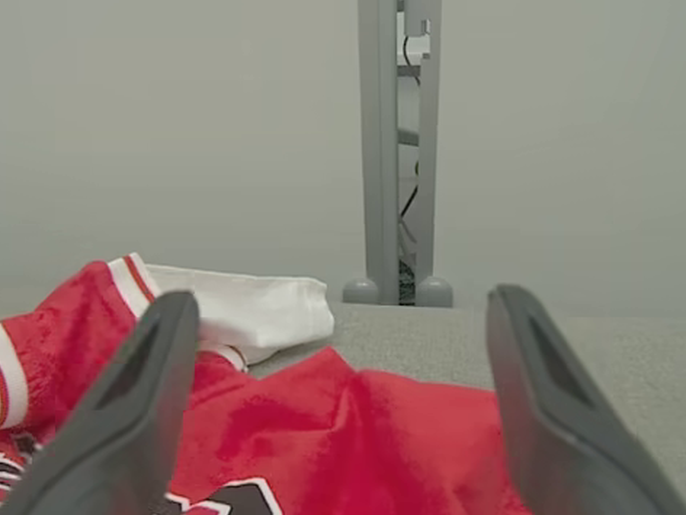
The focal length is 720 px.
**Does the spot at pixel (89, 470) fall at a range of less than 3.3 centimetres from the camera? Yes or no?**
no

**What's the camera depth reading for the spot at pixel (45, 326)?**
29.4 centimetres

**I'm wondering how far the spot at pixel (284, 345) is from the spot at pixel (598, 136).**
41.3 centimetres

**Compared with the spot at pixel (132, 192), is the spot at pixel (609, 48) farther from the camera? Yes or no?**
no

